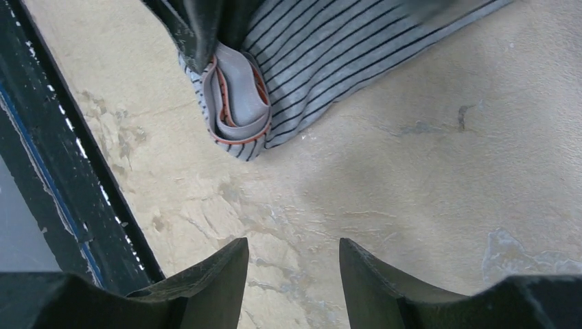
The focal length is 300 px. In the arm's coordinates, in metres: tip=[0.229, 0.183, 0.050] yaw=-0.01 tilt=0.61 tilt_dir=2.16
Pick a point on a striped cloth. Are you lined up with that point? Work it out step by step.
Striped cloth: pixel (324, 44)
Where the gripper would land, going straight down: (319, 209)
Gap right in the image ≈ 0.004 m
Gap up in the image ≈ 0.096 m
Image right, in the arm's axes = (cos(yaw), sin(yaw)) = (cos(-0.01), sin(-0.01)) = (1.000, -0.010)
Image up, in the arm's axes = (-sin(yaw), cos(yaw)) = (0.010, 1.000)
Move = gap right · image right + gap up · image up = 0.004 · (1.000, -0.010) + 0.096 · (0.010, 1.000) = (0.005, 0.096) m
Goal = tip + move = (0.229, 0.183) + (0.005, 0.096) = (0.234, 0.279) m
Distance to move = √(0.005² + 0.096²) = 0.096 m
Lined up (within 0.02 m)? 0.096 ≥ 0.02, so no
